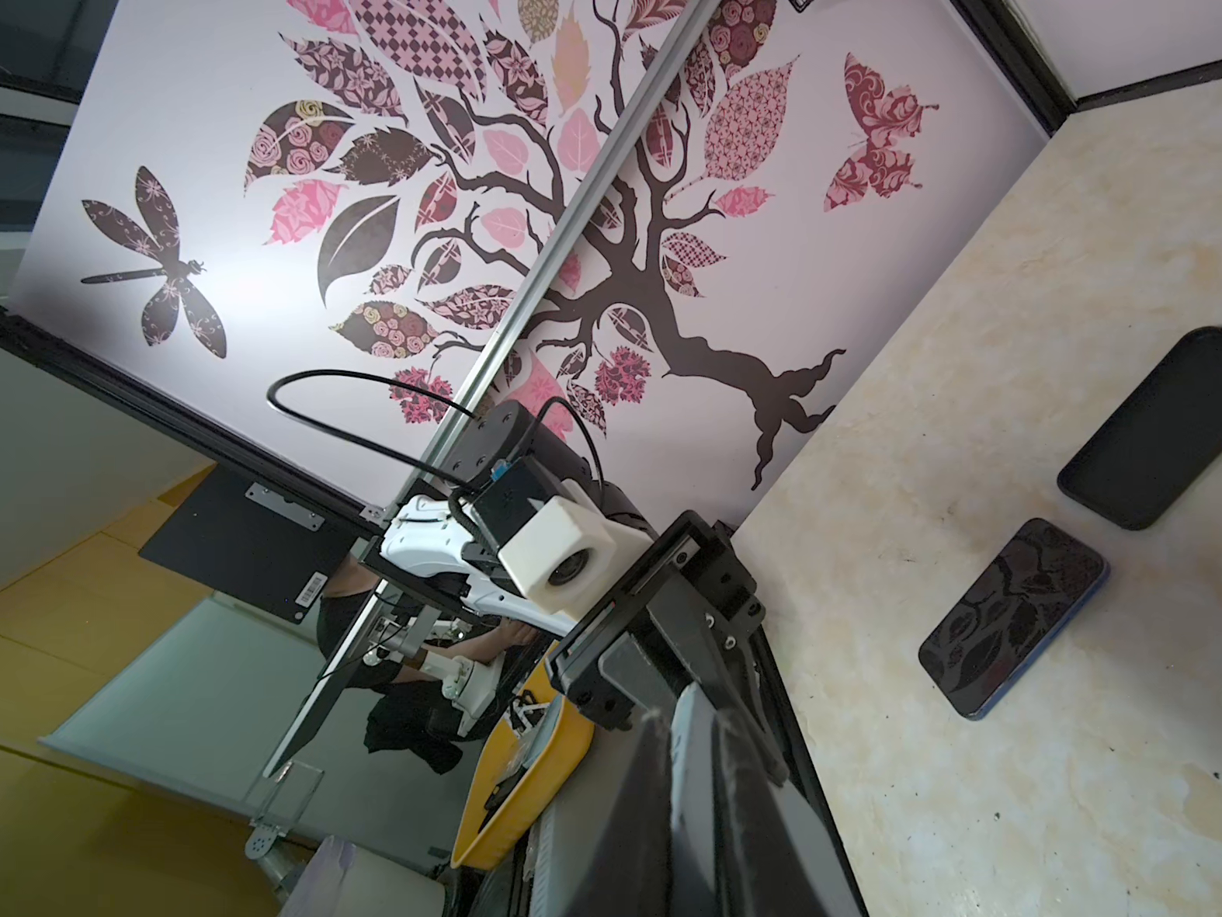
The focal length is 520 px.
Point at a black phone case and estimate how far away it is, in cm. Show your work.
Pixel: (1185, 412)
Edge pixels: (1143, 380), (1221, 452)
Size in pixels = √((1221 - 1143)² + (452 - 380)²) = 106 px
Physical size ≈ 7.3 cm
Distance = focal length · physical size / size in pixels = 520 · 7.3 / 106 = 35.8 cm
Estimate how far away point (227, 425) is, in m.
0.728
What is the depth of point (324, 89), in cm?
61.9
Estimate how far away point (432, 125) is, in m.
0.644
